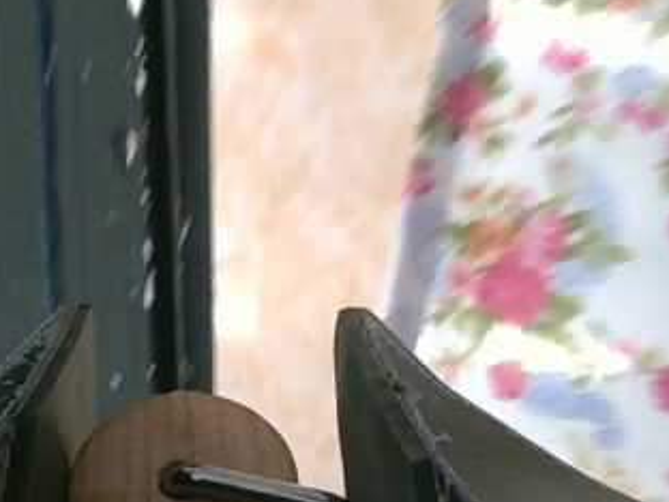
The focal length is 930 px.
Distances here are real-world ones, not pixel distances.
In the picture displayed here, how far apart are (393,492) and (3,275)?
0.400m

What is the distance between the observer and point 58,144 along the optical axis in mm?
417

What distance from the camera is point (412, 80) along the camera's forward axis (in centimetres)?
31.9

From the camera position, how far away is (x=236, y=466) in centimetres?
11.9

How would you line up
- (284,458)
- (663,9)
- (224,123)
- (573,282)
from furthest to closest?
(224,123)
(573,282)
(663,9)
(284,458)

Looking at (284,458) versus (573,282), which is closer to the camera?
(284,458)

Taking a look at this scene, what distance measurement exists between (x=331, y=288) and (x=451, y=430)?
0.256m

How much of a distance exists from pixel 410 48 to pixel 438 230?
0.063 m

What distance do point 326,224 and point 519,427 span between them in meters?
0.099

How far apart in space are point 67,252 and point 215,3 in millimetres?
142

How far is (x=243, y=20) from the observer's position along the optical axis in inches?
13.90

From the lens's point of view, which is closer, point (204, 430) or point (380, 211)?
point (204, 430)

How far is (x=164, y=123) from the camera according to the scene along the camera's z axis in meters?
0.386

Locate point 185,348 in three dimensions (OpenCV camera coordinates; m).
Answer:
(-0.065, 0.042, 0.400)

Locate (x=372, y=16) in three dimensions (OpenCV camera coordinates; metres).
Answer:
(0.013, -0.082, 0.323)

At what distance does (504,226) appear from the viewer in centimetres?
30.8

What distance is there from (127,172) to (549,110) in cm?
18.9

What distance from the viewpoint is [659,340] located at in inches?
11.34

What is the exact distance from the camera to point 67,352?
116 mm

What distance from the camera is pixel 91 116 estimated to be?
40.3 centimetres

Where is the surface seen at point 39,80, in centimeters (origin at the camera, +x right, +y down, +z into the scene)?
(-13.6, -7.9, 41.3)

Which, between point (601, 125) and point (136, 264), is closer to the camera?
point (601, 125)

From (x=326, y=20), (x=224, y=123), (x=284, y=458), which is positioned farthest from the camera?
(x=224, y=123)
